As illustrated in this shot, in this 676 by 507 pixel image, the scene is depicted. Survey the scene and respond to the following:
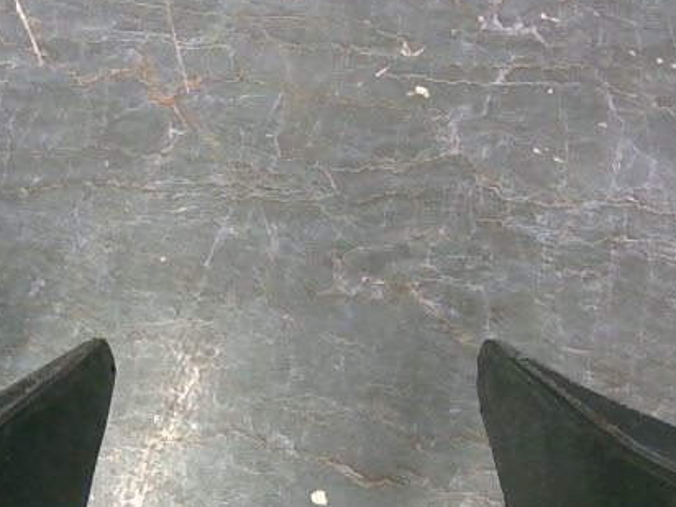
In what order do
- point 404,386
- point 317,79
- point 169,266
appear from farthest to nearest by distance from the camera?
point 317,79
point 169,266
point 404,386

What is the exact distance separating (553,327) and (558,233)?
0.04 m

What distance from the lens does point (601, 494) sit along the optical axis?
3.56 inches

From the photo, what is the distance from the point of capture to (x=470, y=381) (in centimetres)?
29.2

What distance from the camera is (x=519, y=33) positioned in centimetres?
33.5

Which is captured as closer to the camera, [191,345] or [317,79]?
[191,345]

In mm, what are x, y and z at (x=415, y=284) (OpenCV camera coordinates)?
(36, 15, 305)

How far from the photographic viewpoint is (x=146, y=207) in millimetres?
324

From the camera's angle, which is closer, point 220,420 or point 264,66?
point 220,420

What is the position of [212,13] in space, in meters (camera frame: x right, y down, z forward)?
(-0.069, -0.132, 0.351)

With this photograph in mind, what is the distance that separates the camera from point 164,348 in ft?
1.00

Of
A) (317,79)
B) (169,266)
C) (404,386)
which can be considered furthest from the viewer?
(317,79)

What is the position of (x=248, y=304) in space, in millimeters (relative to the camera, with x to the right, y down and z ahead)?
(-43, 25, 308)

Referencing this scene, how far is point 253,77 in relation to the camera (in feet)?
1.11

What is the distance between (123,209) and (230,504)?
15.5cm

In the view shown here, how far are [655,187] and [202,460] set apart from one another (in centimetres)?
24.7

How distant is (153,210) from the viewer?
324 millimetres

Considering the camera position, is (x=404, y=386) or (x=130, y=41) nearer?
(x=404, y=386)

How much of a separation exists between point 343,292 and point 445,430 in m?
0.08

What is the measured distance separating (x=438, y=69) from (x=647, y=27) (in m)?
0.11

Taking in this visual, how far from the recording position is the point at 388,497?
28.1cm

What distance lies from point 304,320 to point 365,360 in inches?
1.34

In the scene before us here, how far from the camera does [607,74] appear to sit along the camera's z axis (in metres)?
0.33
